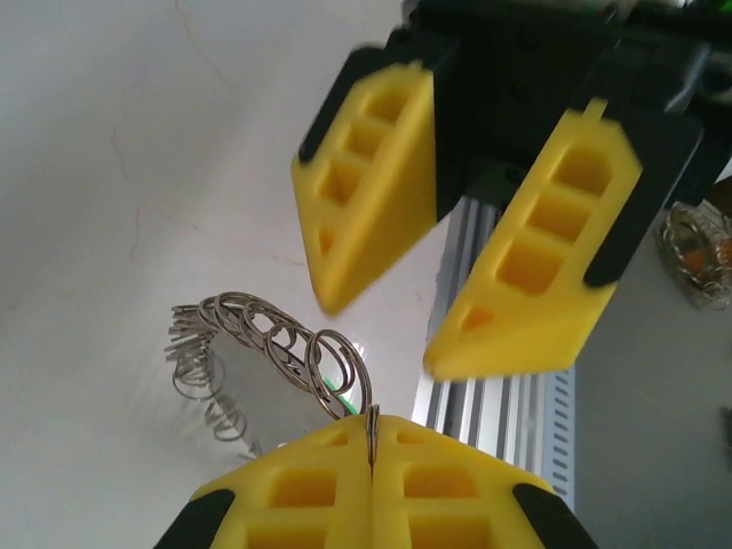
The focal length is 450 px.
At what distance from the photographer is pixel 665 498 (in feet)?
1.443

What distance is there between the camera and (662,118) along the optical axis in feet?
0.293

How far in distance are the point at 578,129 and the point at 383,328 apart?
0.262m

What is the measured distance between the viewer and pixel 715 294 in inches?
25.24

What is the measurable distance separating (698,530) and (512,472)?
0.540 meters

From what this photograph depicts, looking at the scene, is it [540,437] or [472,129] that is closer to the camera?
[472,129]

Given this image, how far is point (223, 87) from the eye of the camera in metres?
0.350

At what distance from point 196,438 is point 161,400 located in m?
0.029

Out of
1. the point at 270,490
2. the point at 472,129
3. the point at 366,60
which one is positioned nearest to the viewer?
the point at 270,490

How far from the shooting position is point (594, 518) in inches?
15.09

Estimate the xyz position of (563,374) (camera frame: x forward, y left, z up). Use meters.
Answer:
(0.429, -0.189, -0.097)

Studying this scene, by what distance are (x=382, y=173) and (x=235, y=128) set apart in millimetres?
270

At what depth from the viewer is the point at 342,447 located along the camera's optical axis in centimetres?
7.7

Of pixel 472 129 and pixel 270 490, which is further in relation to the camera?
pixel 472 129

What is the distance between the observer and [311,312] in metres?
0.318

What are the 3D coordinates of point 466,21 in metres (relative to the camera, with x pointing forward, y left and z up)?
(0.118, -0.026, 0.067)

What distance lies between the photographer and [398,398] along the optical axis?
32.9 centimetres
